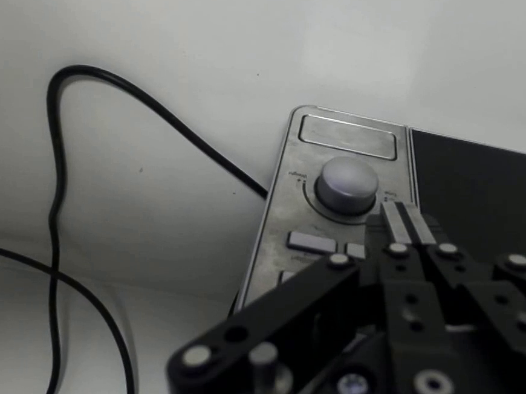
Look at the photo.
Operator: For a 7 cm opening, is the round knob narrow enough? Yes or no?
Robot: yes
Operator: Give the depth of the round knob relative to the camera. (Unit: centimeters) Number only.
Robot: 20.8
